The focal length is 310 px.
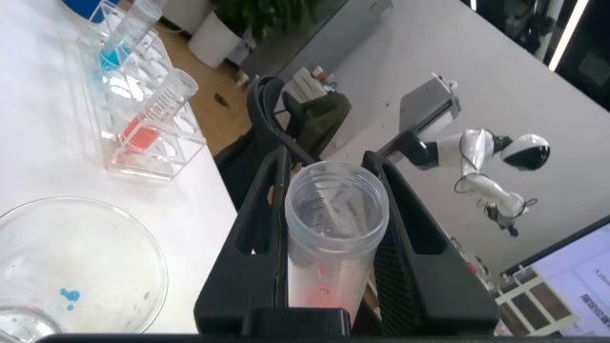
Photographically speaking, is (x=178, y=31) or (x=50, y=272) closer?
(x=50, y=272)

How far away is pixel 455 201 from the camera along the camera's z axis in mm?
2748

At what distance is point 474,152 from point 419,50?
6.707 ft

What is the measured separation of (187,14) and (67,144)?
2.99 metres

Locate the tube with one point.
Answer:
(329, 238)

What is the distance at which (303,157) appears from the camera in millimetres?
1038

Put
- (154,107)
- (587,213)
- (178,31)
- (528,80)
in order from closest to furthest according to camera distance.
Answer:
(154,107) < (587,213) < (528,80) < (178,31)

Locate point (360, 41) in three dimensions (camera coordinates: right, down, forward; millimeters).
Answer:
(651, -1492, 3455)

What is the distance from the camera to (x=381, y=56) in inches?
131.95

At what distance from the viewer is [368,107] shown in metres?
3.36

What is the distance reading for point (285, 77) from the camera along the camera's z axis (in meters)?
3.27

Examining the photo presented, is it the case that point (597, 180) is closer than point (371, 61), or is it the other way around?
point (597, 180)

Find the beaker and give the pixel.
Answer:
[76, 257]

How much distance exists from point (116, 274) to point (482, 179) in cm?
146.7

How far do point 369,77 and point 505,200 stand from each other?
7.995 ft

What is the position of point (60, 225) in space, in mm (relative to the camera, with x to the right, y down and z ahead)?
(-131, 28, 166)

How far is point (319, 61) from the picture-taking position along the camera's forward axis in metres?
3.36

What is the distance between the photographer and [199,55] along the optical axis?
2.84 meters

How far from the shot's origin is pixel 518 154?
5.254 feet
